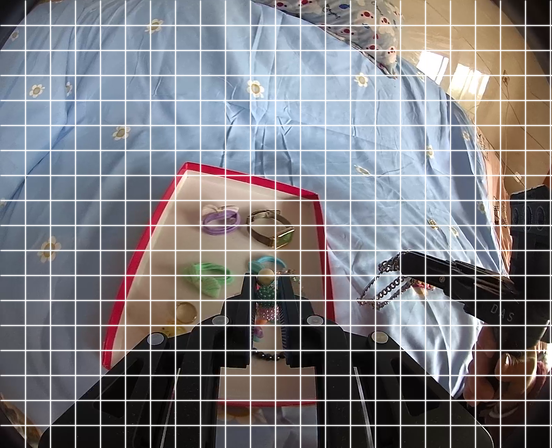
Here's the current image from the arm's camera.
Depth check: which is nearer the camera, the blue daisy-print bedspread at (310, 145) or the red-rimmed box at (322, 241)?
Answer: red-rimmed box
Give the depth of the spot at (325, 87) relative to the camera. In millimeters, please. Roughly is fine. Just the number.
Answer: 458
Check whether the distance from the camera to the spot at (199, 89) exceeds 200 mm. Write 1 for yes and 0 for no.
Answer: 1
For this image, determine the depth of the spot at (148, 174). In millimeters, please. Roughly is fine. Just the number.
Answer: 322
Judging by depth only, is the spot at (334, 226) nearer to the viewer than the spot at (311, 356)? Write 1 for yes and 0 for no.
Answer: 0
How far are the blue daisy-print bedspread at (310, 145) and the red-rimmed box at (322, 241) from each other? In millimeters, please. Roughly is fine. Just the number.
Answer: 299
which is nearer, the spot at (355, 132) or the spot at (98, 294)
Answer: spot at (98, 294)
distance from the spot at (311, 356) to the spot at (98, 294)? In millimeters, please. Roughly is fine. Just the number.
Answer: 235
